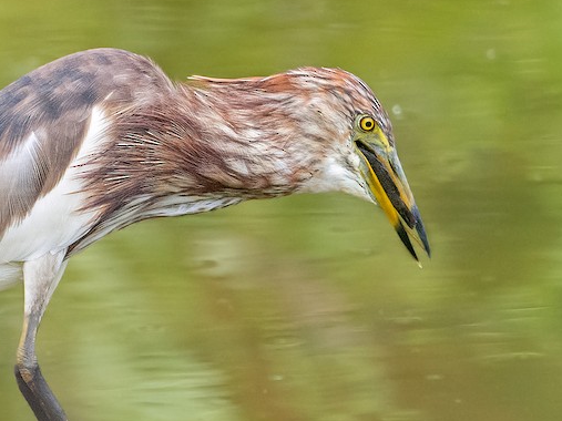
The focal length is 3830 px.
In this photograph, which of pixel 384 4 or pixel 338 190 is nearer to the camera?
pixel 338 190

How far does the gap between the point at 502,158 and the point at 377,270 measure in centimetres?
207

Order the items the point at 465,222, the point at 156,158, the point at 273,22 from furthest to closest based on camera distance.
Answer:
the point at 273,22
the point at 465,222
the point at 156,158

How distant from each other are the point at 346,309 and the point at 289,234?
5.25 feet

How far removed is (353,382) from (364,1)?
8.73m

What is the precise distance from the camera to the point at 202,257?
15855 millimetres

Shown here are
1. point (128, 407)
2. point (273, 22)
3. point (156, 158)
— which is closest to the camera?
point (156, 158)

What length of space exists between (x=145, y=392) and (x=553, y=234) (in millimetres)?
2746

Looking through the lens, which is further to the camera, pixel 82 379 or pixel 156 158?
pixel 82 379

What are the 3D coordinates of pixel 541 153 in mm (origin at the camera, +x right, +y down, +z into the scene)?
(1172, -257, 17251)

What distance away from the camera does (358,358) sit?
45.0 ft

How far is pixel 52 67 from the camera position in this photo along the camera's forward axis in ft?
34.6

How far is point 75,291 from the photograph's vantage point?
15.4 metres

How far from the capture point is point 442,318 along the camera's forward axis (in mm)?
14246

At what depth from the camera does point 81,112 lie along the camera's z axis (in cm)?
1032

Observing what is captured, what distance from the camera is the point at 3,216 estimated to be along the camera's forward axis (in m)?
10.2

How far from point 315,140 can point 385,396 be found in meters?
2.66

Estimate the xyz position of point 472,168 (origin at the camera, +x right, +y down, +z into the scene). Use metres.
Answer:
(0.85, -0.18, 17.02)

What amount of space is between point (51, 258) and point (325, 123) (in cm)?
84

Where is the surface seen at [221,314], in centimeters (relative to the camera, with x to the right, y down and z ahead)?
(-23, 40, 1471)

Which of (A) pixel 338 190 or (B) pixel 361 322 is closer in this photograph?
(A) pixel 338 190

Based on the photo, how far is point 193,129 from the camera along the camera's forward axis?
1040cm

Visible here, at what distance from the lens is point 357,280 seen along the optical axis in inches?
594
